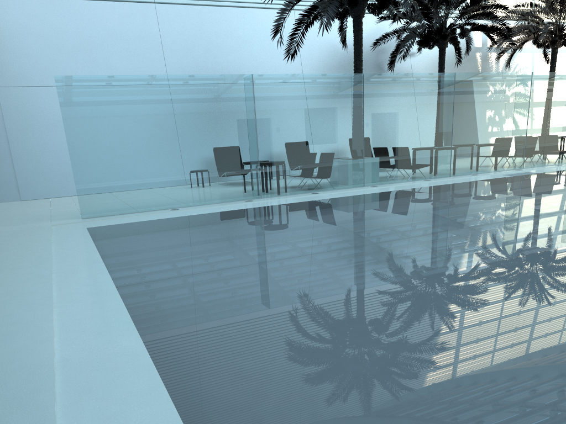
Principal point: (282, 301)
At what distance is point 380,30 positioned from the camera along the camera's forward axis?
18.9m

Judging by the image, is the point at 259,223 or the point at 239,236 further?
the point at 259,223

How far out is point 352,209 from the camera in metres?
9.05

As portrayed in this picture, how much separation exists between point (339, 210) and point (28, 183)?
10387 millimetres

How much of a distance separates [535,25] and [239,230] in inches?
773

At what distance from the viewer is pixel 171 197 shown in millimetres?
10352

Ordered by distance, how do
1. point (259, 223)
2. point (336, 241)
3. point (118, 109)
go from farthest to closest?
1. point (118, 109)
2. point (259, 223)
3. point (336, 241)

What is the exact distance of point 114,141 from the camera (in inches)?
377

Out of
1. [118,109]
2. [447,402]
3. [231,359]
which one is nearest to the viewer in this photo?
[447,402]

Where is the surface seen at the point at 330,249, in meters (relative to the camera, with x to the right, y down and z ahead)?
(0.59, -0.65, 6.00)

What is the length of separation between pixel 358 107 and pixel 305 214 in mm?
4415

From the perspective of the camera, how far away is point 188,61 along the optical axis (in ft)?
52.8

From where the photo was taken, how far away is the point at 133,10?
15.3 metres

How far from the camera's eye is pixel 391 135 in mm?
12232

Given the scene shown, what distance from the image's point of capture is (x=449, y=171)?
43.7ft

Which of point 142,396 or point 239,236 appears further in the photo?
point 239,236

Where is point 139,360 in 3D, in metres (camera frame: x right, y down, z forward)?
(-0.95, 0.39, 3.19)

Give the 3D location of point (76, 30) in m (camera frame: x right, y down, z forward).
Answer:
(-6.31, -8.29, 14.70)

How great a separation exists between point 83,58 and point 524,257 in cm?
1480

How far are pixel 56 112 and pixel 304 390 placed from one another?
15148mm

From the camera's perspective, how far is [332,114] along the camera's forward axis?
11.4 metres

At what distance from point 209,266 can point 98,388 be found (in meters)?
2.85

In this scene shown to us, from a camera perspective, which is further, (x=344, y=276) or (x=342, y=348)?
(x=344, y=276)
